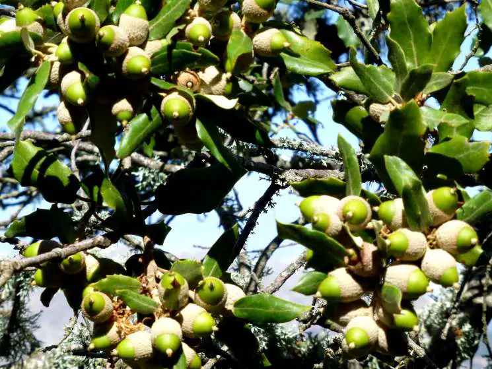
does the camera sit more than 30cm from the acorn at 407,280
Yes.
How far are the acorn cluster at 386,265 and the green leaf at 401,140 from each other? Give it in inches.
Approximately 2.4in.
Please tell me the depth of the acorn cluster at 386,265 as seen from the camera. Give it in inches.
Looks like 17.8in.
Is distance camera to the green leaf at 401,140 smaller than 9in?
No.
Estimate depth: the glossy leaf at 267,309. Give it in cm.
Roughly 47.5cm.
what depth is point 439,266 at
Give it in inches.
It's about 17.0in away.
